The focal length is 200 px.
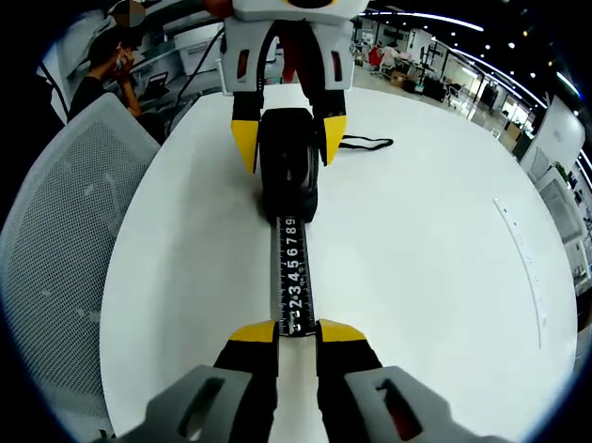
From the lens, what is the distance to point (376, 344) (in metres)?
0.12

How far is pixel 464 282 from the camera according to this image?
0.478ft

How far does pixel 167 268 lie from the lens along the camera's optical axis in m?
0.15

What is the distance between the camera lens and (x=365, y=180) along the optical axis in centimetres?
22.2

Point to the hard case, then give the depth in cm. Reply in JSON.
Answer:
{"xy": [288, 160], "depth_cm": 14.4}

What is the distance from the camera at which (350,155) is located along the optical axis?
0.25 metres

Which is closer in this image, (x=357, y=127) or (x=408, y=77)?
(x=357, y=127)

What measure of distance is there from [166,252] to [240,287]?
8.5 cm

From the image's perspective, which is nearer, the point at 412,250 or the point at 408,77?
the point at 412,250

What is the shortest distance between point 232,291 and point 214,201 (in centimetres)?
10.1

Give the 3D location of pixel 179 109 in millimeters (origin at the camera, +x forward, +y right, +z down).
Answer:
(1082, -833, -813)

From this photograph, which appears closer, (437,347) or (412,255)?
(437,347)

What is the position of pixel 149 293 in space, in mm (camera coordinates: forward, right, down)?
(136, -134, 64)

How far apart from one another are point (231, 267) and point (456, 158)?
42.7 cm

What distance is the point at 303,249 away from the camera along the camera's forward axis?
15.0 cm

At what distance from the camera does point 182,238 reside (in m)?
0.17

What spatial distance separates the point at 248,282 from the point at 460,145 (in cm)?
52.0

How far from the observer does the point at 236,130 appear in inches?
5.48
